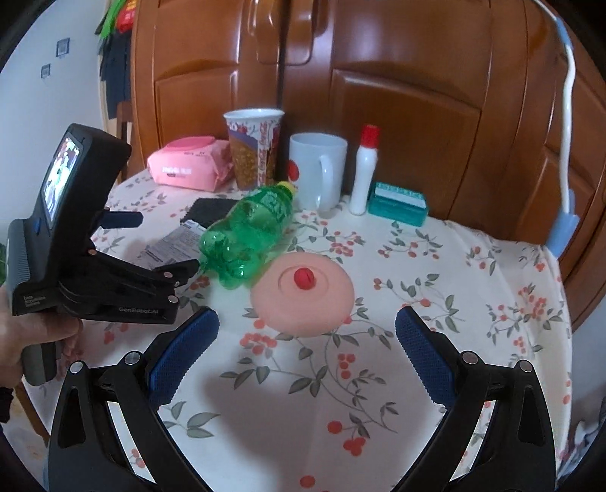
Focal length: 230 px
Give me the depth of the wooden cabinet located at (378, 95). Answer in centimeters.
27.3 centimeters
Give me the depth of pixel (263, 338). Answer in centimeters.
17.8 centimeters
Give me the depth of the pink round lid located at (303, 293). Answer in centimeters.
20.5 centimeters
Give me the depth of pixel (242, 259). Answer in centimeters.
20.3 centimeters
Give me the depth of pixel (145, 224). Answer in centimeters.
28.6 centimeters
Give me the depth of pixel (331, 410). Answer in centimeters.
13.4 centimeters
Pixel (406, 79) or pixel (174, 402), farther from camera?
Pixel (406, 79)
